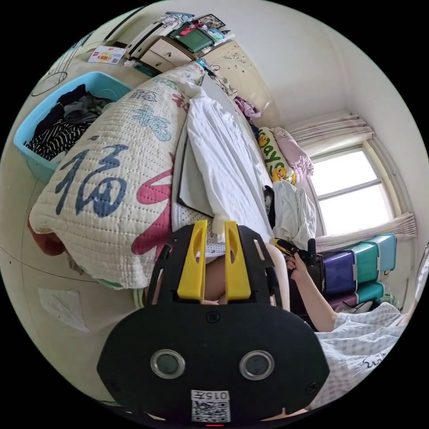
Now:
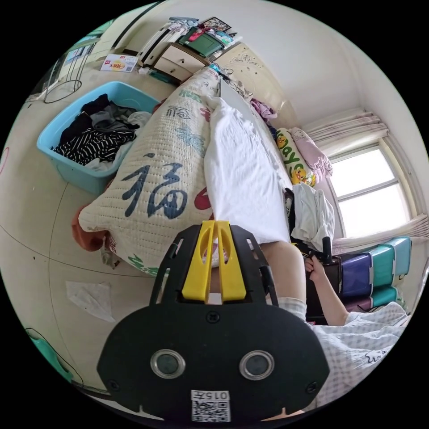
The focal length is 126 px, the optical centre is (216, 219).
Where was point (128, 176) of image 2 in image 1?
[66, 164]
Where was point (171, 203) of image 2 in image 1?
[103, 196]
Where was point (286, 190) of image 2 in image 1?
[266, 187]
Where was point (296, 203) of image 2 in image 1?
[276, 201]
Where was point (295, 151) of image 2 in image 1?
[276, 150]
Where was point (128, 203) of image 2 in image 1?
[59, 197]
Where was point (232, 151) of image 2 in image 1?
[202, 138]
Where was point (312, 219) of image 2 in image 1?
[293, 217]
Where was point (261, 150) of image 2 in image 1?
[241, 144]
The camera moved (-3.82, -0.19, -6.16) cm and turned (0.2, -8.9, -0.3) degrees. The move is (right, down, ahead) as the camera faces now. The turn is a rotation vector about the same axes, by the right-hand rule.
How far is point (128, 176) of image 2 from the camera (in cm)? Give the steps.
Same point in image 1: (66, 164)
Lens distortion: too large to triangulate
Depth by eye: about 16.6 cm
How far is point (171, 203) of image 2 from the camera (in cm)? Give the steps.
Same point in image 1: (103, 196)
Lens distortion: too large to triangulate
Depth by eye: about 18.4 cm
